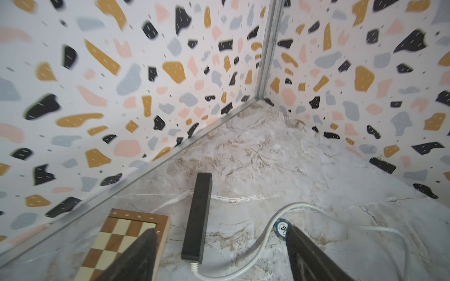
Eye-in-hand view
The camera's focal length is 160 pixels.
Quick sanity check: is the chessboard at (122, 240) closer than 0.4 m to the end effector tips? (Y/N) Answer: Y
